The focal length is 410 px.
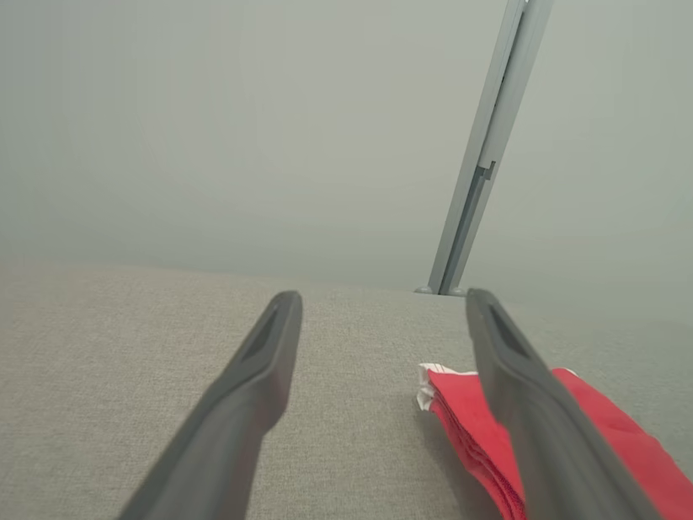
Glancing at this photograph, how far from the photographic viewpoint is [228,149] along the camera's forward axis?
65.9 cm

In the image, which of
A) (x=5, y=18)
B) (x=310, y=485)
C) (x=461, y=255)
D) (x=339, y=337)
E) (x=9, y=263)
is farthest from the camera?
(x=461, y=255)

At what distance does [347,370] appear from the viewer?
0.320m

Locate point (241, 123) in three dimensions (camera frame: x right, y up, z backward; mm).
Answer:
(-158, 205, -647)

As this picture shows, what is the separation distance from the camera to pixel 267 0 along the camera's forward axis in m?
0.591

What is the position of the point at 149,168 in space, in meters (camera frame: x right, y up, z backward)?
(-0.294, 0.137, -0.653)

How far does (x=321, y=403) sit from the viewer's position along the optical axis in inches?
11.20

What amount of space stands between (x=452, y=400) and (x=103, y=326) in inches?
10.64

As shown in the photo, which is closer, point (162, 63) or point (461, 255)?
point (162, 63)

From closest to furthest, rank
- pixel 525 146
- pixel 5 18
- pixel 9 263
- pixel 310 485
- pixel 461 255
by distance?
pixel 310 485 → pixel 9 263 → pixel 5 18 → pixel 525 146 → pixel 461 255

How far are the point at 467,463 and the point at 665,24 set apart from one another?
841mm

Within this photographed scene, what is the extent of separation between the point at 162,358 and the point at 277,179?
1.407 ft

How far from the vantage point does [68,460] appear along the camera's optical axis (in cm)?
22.3

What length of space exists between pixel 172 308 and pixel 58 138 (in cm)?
41.3

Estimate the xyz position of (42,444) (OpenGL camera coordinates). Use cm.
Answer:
(-16.3, -9.9, -23.0)

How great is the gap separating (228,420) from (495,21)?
0.743 meters

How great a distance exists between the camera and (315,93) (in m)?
0.646

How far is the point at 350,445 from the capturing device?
0.837 feet

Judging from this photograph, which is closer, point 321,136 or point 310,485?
point 310,485

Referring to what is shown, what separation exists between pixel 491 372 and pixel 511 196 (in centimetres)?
74.8

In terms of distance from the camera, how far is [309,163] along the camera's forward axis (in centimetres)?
68.3

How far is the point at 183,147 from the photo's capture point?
0.649m
